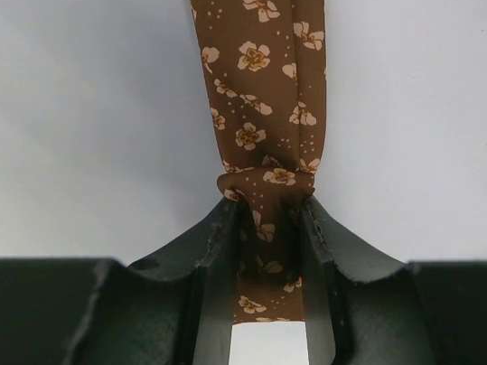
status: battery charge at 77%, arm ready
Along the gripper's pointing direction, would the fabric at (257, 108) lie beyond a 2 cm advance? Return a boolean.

false

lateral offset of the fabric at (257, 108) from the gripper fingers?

0.4 cm to the left

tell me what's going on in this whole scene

a long strip of brown cloth with pale flowers lies on a plain, light surface. two dark gripper fingers come in from the bottom, on either side of the cloth, which is bunched up near their tips.

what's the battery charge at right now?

the battery charge is at 77%.

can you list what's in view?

there's a strip of brown flower-patterned fabric, a pale surface and two dark gripper fingers.

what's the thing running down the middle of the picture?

a brown floral strip of fabric

